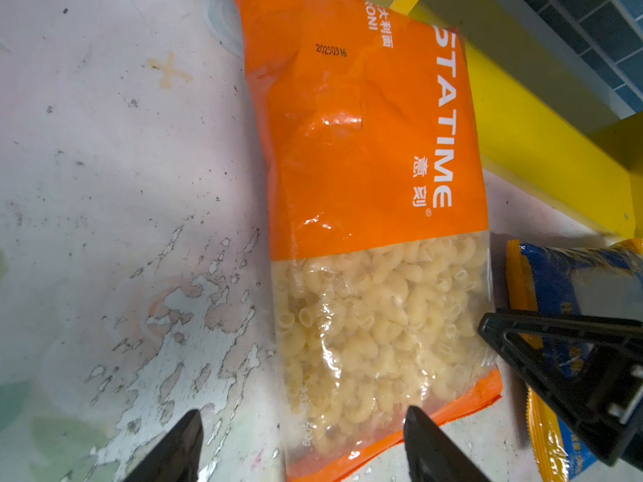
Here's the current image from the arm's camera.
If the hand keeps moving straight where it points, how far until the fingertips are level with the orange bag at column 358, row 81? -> ~9.8 cm
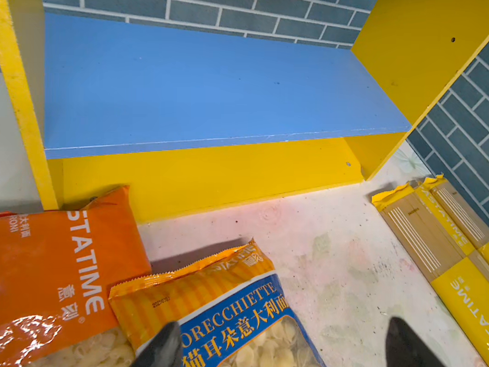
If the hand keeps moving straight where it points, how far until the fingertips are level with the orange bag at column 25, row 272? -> ~13.3 cm
